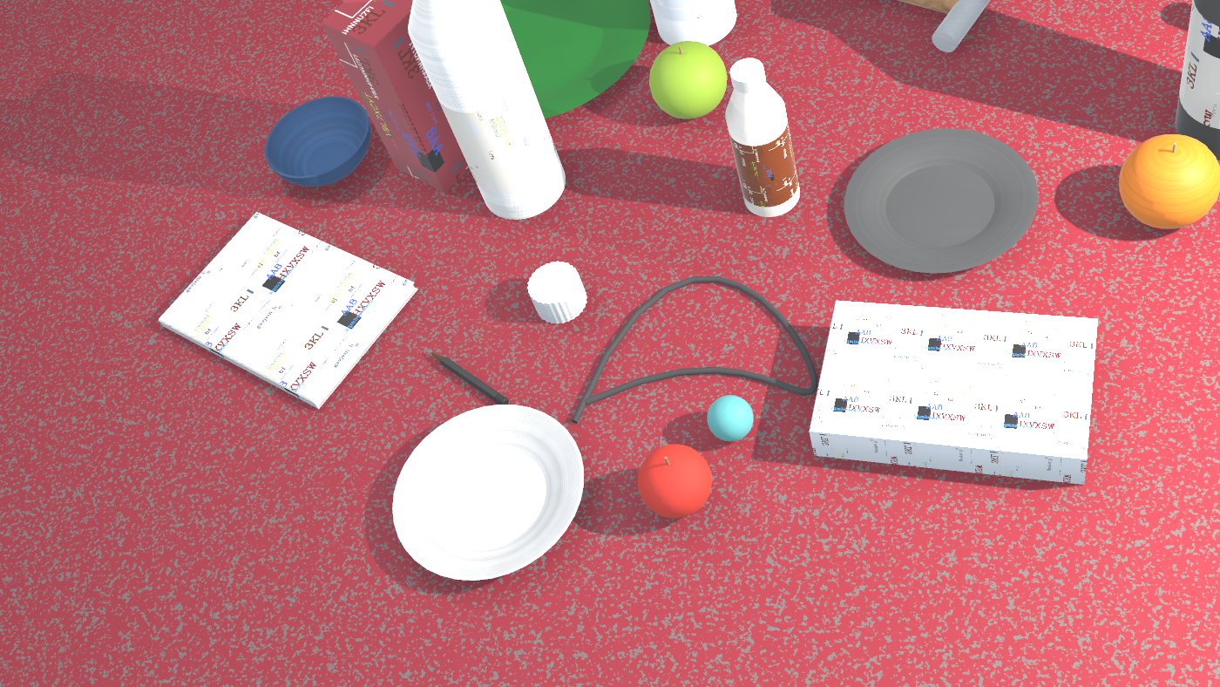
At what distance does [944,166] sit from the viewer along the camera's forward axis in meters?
1.31

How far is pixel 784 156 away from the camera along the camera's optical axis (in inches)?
50.11

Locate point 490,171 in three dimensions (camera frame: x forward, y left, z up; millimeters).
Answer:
(1347, 117, 168)

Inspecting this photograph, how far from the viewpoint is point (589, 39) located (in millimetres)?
1529

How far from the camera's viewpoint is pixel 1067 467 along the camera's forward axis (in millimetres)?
1082

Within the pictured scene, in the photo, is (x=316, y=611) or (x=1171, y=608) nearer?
(x=1171, y=608)

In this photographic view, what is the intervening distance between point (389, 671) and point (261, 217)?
1.831ft

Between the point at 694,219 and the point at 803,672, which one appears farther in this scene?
the point at 694,219

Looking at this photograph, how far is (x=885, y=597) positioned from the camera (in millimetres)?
1081

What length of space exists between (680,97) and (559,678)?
594 millimetres

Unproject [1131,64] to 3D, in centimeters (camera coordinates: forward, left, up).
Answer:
(133.7, -50.6, 27.1)

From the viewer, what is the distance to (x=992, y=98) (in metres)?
1.35

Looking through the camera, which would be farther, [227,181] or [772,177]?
[227,181]

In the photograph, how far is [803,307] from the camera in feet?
4.13

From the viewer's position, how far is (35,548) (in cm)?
130.0

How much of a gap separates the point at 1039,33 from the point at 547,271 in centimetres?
55.4

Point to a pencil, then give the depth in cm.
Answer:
(471,379), 128.7 cm

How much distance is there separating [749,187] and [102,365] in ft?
2.25

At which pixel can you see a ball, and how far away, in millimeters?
(730,418), 1165 millimeters
